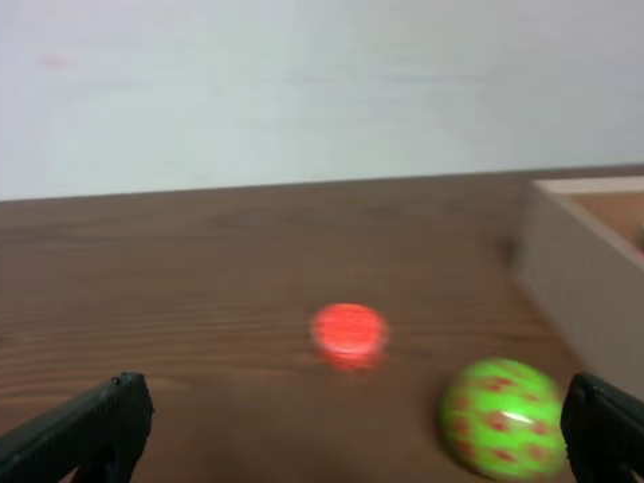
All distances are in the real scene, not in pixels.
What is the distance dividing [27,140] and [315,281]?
41.0cm

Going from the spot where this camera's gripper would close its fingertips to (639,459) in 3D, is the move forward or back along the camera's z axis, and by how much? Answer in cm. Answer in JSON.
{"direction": "back", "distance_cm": 2.8}

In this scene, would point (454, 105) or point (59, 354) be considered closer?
point (59, 354)

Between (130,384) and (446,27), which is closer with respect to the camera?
(130,384)

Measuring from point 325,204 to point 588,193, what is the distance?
0.30 m

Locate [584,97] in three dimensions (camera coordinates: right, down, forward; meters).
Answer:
(0.390, -0.215, 0.620)

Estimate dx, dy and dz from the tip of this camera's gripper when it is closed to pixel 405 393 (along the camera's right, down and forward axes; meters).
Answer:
(0.054, 0.074, 0.211)

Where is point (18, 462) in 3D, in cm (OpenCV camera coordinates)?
(-4.2, 3.1, 6.3)

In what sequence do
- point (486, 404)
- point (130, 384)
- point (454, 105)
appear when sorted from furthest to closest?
point (454, 105) > point (486, 404) > point (130, 384)

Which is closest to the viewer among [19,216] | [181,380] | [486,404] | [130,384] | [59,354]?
[130,384]

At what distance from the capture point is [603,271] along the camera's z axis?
290 millimetres

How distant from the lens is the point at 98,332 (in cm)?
36.8

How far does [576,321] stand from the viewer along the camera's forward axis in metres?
0.33

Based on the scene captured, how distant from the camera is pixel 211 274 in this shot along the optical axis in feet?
1.43

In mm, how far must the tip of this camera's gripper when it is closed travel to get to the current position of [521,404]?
173

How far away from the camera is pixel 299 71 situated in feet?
1.81

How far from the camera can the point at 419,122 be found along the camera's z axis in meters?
0.61

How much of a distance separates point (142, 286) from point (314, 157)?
29.5 centimetres

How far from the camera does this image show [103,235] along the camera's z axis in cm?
50.4

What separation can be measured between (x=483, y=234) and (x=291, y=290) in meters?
0.24

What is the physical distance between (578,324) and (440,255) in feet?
0.53

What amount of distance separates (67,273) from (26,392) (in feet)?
0.50

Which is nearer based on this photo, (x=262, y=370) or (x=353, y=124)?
(x=262, y=370)

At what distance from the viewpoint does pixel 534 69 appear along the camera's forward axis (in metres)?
0.59

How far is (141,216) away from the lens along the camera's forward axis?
54.1 centimetres

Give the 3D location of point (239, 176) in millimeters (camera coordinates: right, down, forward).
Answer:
(-113, -90, 611)

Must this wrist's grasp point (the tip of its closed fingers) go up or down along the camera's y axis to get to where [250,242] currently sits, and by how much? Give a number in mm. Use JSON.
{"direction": "up", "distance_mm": 33}
